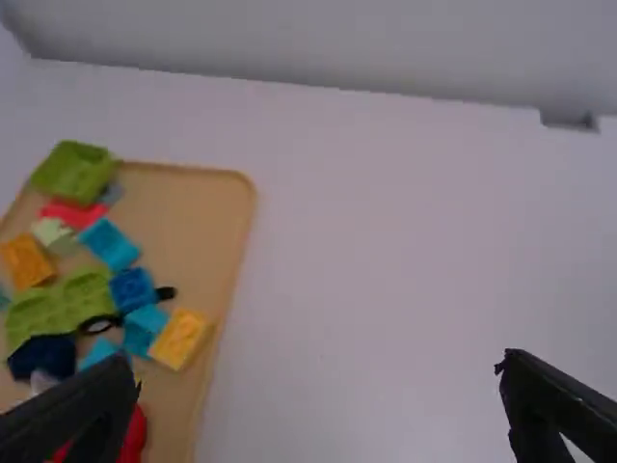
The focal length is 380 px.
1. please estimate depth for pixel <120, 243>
About 37.1 cm from the camera.
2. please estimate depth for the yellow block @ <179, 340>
About 31.8 cm from the camera.
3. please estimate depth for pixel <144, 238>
About 39.3 cm from the camera.
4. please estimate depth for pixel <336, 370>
About 32.8 cm from the camera.
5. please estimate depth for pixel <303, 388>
About 32.1 cm from the camera.
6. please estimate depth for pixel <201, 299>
About 36.0 cm from the camera.
